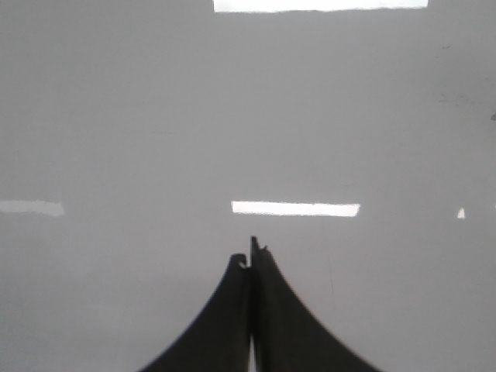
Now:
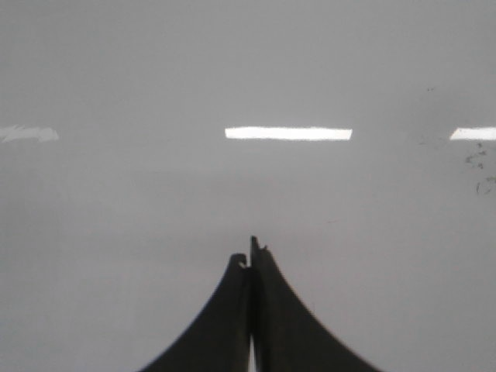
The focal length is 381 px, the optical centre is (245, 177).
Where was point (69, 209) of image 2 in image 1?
[60, 170]
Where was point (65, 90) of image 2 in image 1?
[71, 50]
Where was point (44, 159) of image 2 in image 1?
[40, 117]
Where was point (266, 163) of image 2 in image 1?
[275, 122]
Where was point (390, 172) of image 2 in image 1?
[410, 130]
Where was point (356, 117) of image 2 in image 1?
[370, 74]
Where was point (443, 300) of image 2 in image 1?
[485, 276]
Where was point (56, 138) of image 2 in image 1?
[56, 96]
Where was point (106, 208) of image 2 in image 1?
[100, 169]
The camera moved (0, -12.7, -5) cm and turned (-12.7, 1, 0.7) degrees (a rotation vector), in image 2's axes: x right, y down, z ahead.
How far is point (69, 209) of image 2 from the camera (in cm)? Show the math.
Match in image 1: (60, 170)
Lens distortion: small
Without the rotation = (60, 170) rotated by (12.7, -1, -0.7) degrees = (46, 86)
Shift in y = 86 - 209 = -123 px
Pixels from centre = 86 - 177 = -91 px
Depth = (focal length × move down - pixels from centre × move ahead) / shift = (381 × (-12.7) - (-91) × (-5)) / (-123) = (-4838.7 - 455) / (-123) = -5293.7 / (-123) = 43.0 cm
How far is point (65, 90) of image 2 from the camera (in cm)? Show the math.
Match in image 1: (71, 50)
Lens distortion: small
Without the rotation = (71, 50) rotated by (12.7, -1, -0.7) degrees = (41, -52)
Shift in y = -52 - 90 = -142 px
Pixels from centre = -52 - 177 = -229 px
Depth = (focal length × move down - pixels from centre × move ahead) / shift = (381 × (-12.7) - (-229) × (-5)) / (-142) = (-4838.7 - 1145) / (-142) = -5983.7 / (-142) = 42.1 cm
